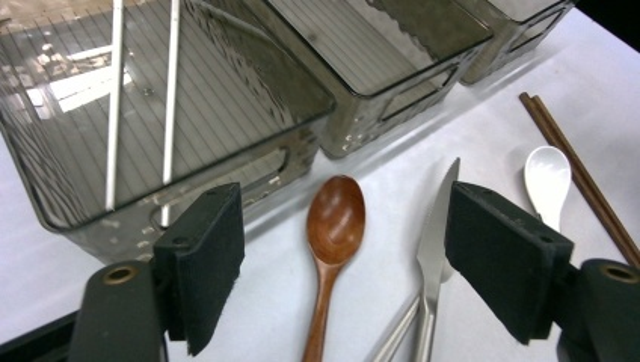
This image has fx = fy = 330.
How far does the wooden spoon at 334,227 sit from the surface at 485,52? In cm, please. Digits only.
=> 23.0
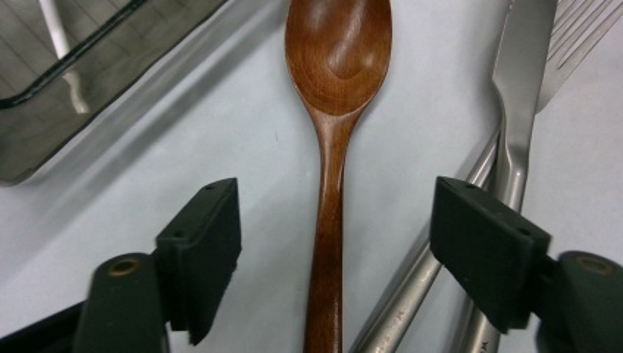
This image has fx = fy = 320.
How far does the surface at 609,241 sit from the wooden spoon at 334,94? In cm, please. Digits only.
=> 12.9
